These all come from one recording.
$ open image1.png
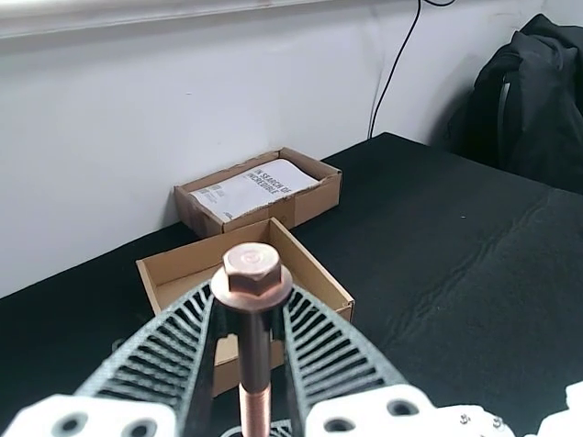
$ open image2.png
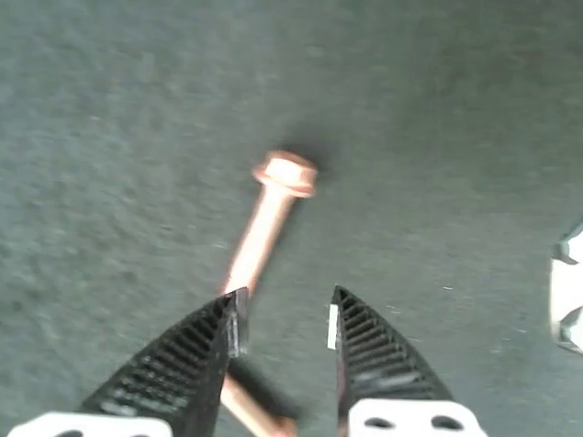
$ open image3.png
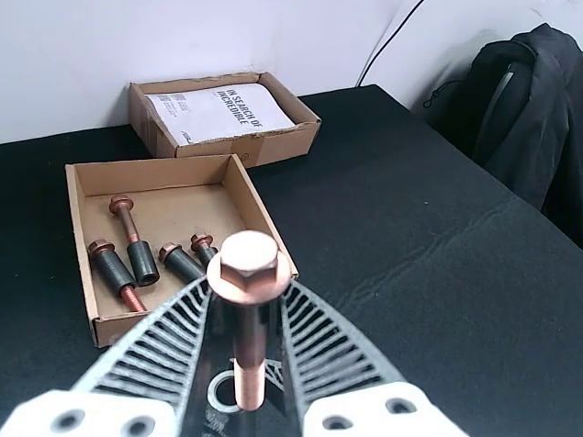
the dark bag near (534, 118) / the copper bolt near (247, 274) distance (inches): 28.3
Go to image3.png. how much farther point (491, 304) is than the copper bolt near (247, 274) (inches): 13.2
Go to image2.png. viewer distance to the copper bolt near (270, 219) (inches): 6.1
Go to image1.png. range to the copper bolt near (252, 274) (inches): 4.1
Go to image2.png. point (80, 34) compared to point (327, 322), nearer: point (80, 34)
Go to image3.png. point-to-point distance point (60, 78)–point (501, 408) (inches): 19.5
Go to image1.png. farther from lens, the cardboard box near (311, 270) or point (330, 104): point (330, 104)
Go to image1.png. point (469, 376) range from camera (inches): 14.1
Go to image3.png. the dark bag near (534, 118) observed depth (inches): 26.6
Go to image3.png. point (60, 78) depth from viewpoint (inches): 15.4
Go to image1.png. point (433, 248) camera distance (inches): 20.0
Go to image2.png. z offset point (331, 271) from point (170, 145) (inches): 1.4
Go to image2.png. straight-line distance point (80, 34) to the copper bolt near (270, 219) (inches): 3.3
